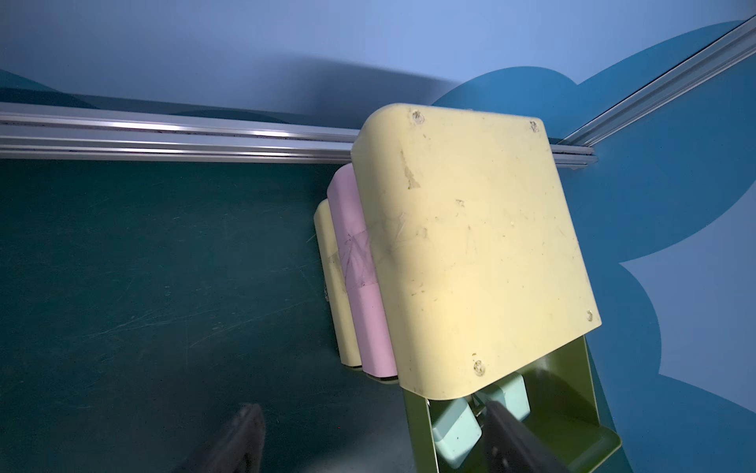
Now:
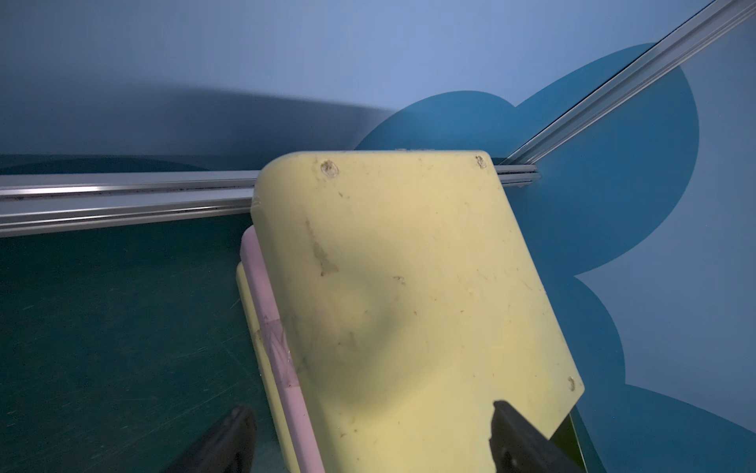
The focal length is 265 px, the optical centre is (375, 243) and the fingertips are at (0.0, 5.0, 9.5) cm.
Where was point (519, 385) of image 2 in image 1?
[544, 301]
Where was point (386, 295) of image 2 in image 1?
[450, 210]
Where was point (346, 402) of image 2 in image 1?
[418, 272]
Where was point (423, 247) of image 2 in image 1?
[480, 184]
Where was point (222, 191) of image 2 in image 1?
[314, 143]
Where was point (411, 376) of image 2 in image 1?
[463, 267]
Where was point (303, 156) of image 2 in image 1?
[401, 106]
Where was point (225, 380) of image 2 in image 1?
[300, 295]
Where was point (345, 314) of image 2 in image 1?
[422, 216]
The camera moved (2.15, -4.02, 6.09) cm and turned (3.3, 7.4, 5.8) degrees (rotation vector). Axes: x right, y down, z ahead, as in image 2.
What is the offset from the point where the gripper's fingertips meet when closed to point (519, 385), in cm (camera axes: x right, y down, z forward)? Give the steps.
In image 1: (544, 301)
Lens distortion: small
Without the rotation = (544, 301) rotated by (-3.3, -7.4, -5.8) degrees = (506, 298)
Shift in y = 298 - 385 = -87 px
Pixels from centre = 298 - 243 = 55 px
Depth = (focal length · move down - pixels from centre · move ahead) / shift = (265 · (-4.02) - 55 · 6.09) / (-87) = (-1065.3 - 334.95) / (-87) = -1400.25 / (-87) = 16.1 cm
Right of the camera ≈ 8.8 cm
Down from the camera ≈ 8.1 cm
Offset = (right, down, depth) - fingertips = (8.8, 8.1, 16.1) - (0.0, 5.0, 9.5) = (8.8, 3.1, 6.6) cm
Between the fingers? no
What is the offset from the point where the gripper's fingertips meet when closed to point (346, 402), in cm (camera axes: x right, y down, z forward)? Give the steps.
In image 1: (418, 272)
Lens distortion: small
Without the rotation = (418, 272) rotated by (-3.3, -7.4, -5.8) degrees = (387, 284)
Shift in y = 284 - 402 = -118 px
Pixels from centre = 284 - 243 = 41 px
Depth = (focal length · move down - pixels from centre · move ahead) / shift = (265 · (-4.02) - 41 · 6.09) / (-118) = (-1065.3 - 249.69) / (-118) = -1314.99 / (-118) = 11.1 cm
Right of the camera ≈ -1.2 cm
Down from the camera ≈ 6.2 cm
Offset = (right, down, depth) - fingertips = (-1.2, 6.2, 11.1) - (0.0, 5.0, 9.5) = (-1.2, 1.2, 1.6) cm
Between the fingers? no
